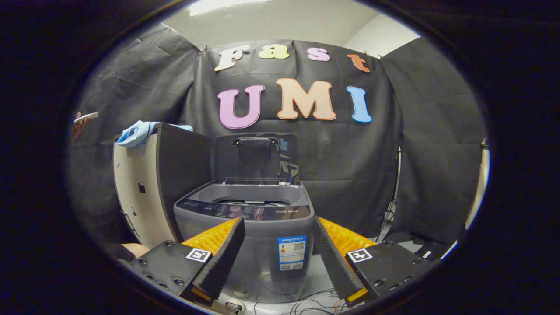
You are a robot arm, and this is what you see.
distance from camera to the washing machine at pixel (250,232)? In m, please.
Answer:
The depth is 0.253 meters.
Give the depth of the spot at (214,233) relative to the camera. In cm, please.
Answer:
The camera is 10.3 centimeters from the spot at (214,233).
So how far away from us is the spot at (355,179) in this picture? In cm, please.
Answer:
Around 79.7 centimeters.
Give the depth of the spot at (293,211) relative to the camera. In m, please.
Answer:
Looks like 0.306 meters.
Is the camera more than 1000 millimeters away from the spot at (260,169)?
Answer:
No
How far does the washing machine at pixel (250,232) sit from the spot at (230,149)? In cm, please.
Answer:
I get 40.8 centimeters.
